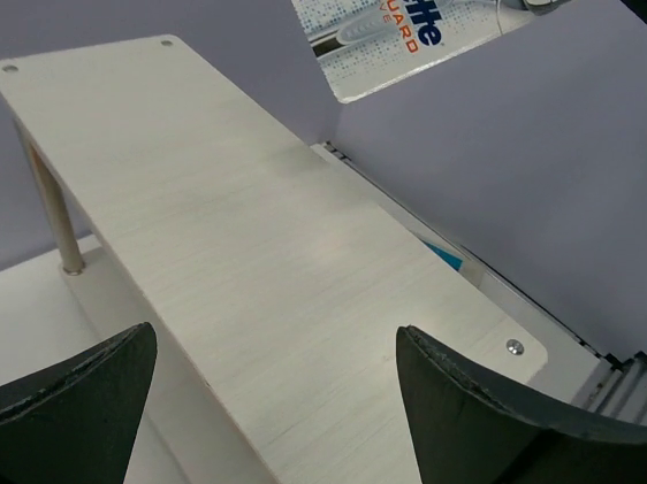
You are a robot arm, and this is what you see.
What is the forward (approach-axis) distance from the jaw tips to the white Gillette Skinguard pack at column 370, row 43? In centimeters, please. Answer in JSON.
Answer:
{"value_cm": 21.7}
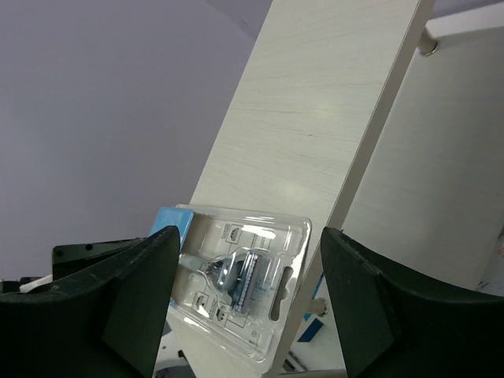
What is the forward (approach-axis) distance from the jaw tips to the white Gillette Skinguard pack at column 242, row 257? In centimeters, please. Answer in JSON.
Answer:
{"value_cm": 3.2}
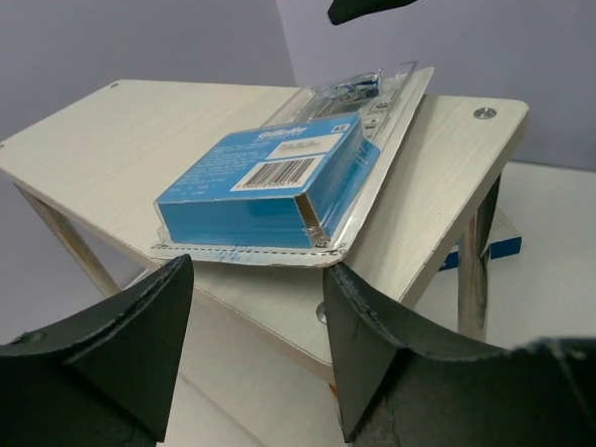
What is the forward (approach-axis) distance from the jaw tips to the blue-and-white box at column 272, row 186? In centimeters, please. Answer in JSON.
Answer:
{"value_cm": 2.8}
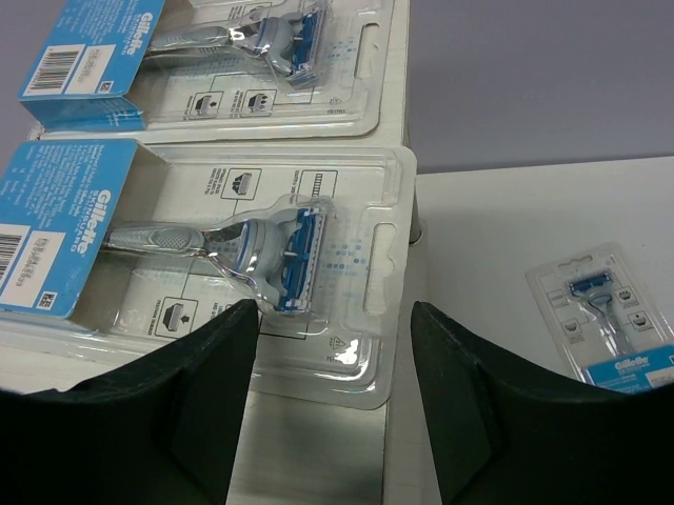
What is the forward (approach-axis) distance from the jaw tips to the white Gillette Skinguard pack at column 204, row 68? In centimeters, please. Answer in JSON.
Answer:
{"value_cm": 12.1}
